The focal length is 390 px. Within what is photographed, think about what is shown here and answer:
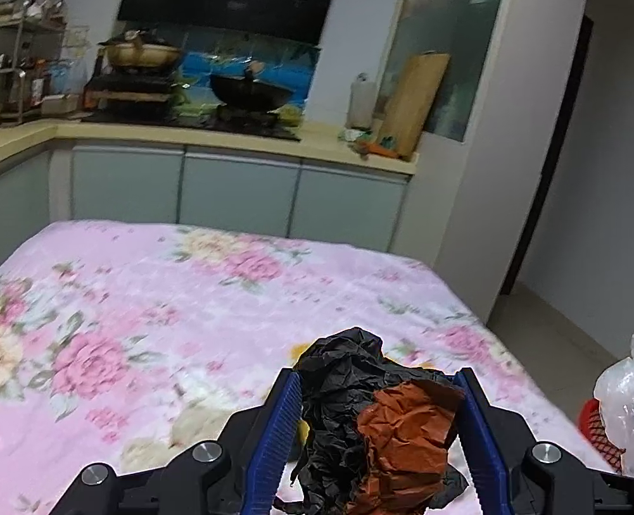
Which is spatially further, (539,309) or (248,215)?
(539,309)

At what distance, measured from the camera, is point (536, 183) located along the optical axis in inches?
43.69

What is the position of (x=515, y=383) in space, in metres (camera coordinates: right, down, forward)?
(0.216, 0.138, 0.373)

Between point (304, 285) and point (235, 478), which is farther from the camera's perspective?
point (304, 285)

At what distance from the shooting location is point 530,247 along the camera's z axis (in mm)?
2394

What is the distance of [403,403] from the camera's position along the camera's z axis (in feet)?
0.36

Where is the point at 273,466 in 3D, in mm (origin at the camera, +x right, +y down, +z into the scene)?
(-12, 50, 85)

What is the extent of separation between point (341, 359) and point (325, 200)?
114.5 centimetres

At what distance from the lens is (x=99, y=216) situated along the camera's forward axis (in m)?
1.08

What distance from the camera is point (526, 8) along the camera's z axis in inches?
33.30

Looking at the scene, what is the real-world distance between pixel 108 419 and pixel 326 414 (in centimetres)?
21.6

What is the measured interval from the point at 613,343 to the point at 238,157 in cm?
212.6

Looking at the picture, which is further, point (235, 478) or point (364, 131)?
point (364, 131)

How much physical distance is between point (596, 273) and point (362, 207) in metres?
1.59

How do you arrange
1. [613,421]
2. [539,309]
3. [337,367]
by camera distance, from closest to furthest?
[337,367] < [613,421] < [539,309]

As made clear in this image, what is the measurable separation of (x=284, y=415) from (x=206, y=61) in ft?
5.52

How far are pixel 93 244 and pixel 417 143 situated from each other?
3.586 ft

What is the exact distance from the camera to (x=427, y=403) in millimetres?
111

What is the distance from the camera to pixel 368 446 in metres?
0.10

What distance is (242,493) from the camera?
0.214ft

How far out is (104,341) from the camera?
0.33m

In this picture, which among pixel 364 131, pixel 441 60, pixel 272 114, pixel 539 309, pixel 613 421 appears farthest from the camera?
pixel 539 309

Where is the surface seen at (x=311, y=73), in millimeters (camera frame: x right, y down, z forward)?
(-46, -809, 1589)
